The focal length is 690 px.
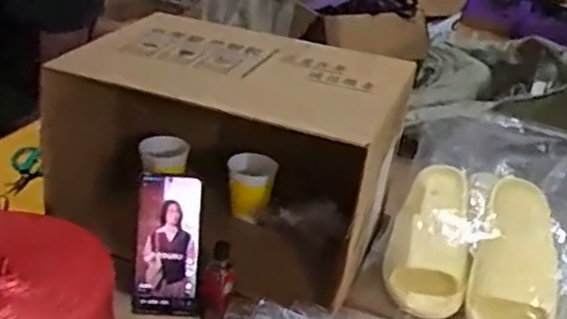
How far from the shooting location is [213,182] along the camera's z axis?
1.027 metres

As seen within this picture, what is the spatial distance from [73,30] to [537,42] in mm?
1294

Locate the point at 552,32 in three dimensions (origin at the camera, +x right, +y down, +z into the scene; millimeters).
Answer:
(1013, -478, 2651)

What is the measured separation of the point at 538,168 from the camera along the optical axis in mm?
1018

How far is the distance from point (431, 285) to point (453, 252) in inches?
2.07

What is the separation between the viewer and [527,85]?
1566 millimetres

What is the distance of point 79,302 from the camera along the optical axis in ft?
1.940

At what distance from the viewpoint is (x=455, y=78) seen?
4.927ft

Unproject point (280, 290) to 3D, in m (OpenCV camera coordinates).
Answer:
(-0.004, 0.180, 0.946)

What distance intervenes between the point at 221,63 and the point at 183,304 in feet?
0.973

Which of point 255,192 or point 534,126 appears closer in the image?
point 255,192

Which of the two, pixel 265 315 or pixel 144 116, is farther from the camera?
pixel 144 116

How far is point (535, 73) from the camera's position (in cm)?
156.0

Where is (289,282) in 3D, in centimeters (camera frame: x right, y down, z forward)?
(0.8, 16.8, 94.4)

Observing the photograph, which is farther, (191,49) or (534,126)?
(534,126)

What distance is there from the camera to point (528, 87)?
1563 millimetres

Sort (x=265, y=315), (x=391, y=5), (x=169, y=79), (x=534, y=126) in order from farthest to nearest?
(x=391, y=5) → (x=534, y=126) → (x=169, y=79) → (x=265, y=315)

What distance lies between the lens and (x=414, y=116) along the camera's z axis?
1.219 meters

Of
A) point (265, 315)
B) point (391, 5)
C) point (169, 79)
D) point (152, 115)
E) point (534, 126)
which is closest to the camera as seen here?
point (265, 315)

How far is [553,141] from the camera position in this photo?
1.018 meters

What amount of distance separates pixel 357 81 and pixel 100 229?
0.427 meters

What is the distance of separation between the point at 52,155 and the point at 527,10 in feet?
7.411
